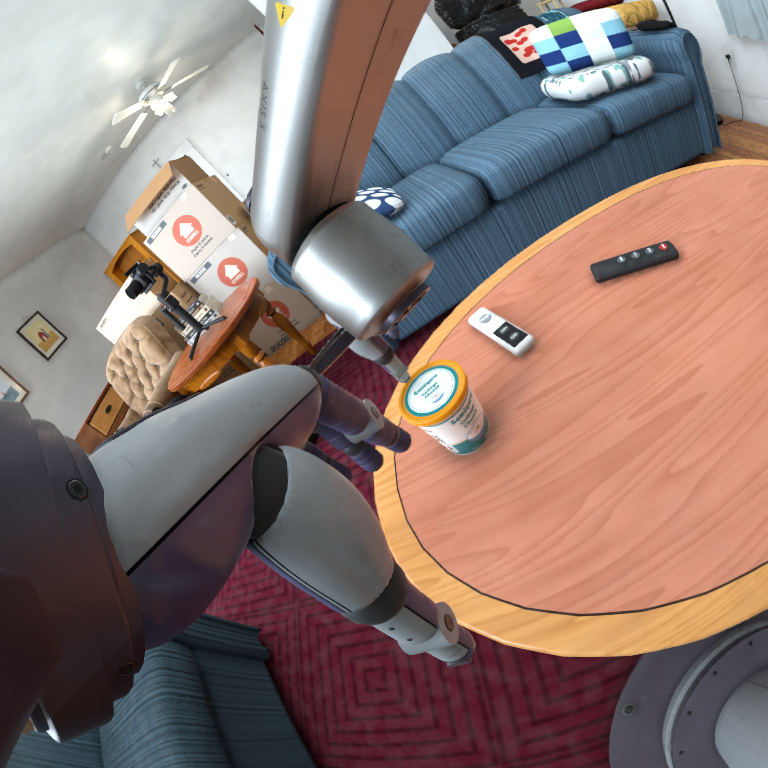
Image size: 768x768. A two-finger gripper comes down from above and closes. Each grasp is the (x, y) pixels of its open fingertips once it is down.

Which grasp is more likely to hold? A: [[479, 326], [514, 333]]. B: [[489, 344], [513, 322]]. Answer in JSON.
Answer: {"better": "B", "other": "too_narrow"}

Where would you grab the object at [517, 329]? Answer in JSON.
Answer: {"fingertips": [[487, 344], [512, 321]]}

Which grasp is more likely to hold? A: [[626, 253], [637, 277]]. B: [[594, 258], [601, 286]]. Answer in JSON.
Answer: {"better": "A", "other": "off_balance"}

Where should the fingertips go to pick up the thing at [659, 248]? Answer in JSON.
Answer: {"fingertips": [[624, 251], [632, 280]]}

